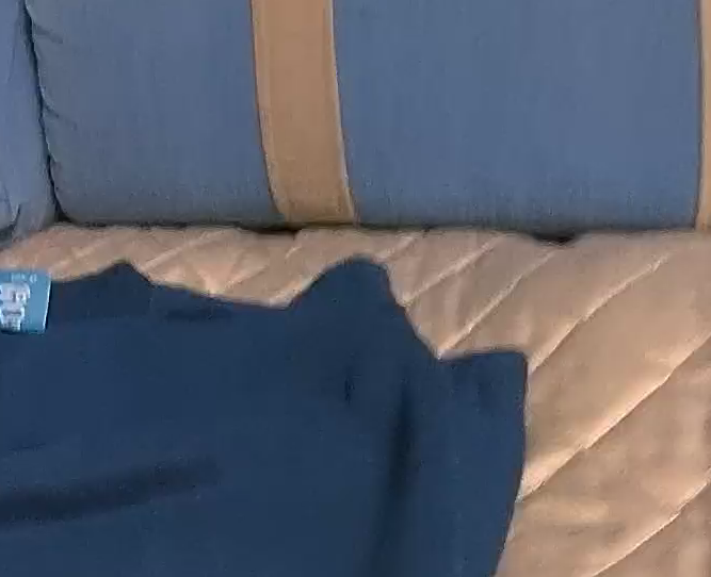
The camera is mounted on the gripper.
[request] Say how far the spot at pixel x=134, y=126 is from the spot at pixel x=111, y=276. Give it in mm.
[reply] Looks like 100 mm.
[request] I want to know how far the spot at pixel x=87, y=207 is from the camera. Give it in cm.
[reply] 47.0 cm.
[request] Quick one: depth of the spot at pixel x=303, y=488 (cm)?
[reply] Its depth is about 25.2 cm.
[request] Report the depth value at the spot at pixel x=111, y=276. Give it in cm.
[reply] It's about 38.0 cm away.
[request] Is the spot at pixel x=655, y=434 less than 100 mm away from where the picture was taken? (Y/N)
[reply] N.
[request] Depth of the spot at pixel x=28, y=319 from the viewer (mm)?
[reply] Approximately 375 mm.
